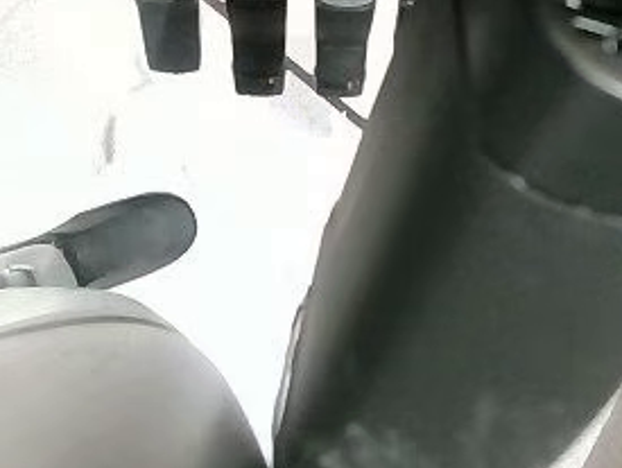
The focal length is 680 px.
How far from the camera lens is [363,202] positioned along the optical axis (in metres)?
0.071

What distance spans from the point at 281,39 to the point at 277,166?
50.4 cm

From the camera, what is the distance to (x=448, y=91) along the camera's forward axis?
57 millimetres

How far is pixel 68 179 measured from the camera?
62.1 centimetres

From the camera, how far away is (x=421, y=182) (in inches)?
2.45

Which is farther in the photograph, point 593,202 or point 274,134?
point 274,134

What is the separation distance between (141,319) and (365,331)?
72mm

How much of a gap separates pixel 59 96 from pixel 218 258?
8.02 inches

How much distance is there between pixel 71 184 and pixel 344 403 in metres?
0.587

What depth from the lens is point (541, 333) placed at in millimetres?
66

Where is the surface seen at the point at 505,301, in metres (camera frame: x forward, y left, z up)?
(0.064, -0.018, -0.006)

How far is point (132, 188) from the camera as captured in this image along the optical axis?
0.633 meters

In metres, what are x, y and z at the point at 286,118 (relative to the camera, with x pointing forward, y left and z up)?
(0.657, 0.025, 0.110)

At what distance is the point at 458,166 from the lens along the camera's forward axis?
5.9 cm

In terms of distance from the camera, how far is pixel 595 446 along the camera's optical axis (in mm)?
760

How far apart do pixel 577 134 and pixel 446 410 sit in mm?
36

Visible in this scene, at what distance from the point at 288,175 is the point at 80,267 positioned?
219mm

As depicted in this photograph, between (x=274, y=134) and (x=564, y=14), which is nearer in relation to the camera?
(x=564, y=14)

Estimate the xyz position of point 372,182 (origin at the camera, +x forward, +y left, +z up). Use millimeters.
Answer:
(70, -6, 5)

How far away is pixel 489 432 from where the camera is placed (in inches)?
3.01
